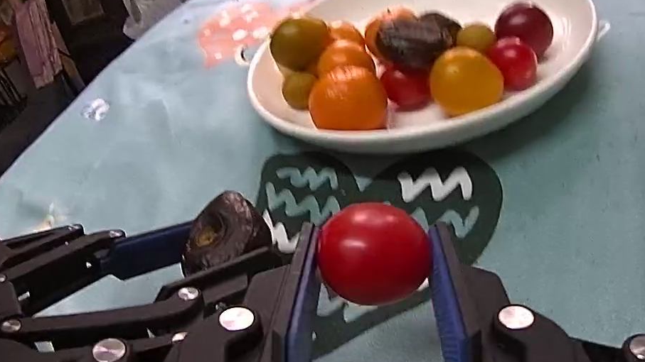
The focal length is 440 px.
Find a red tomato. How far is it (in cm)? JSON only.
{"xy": [373, 253], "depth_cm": 10.4}
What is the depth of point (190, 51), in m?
0.460
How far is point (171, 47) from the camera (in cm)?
47.5
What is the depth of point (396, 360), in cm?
15.9
